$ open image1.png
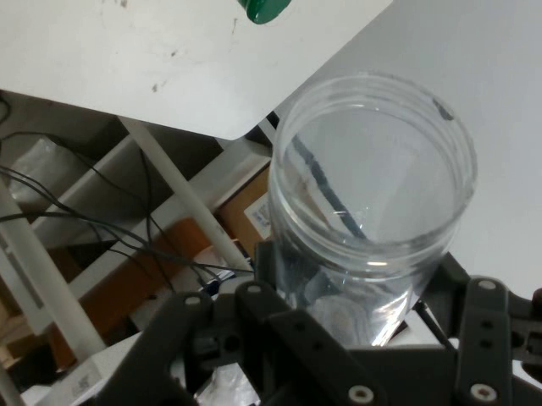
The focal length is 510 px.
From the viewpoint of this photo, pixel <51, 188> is 1.5 m away.
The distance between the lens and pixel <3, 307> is 1.4 m.
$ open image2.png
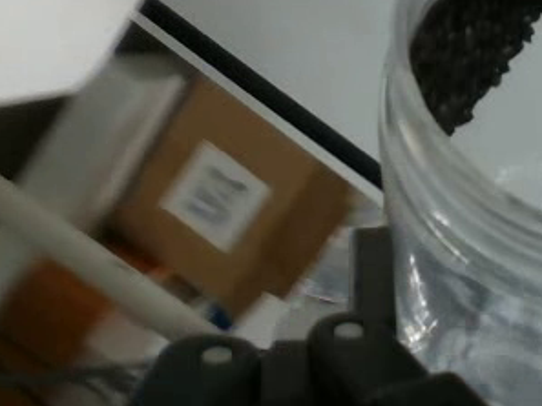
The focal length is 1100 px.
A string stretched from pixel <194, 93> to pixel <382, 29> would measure 0.3 m.
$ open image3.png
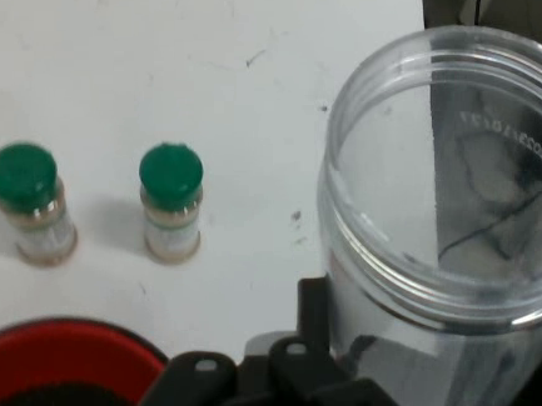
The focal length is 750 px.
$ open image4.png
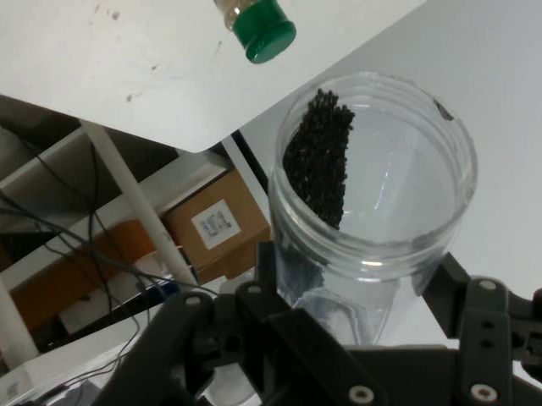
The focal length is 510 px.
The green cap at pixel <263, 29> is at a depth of 0.3 m.
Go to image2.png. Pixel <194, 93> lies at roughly 1.3 m from the camera.
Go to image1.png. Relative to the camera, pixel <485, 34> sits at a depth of 0.9 m.
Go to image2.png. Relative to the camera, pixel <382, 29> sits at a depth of 1.0 m.
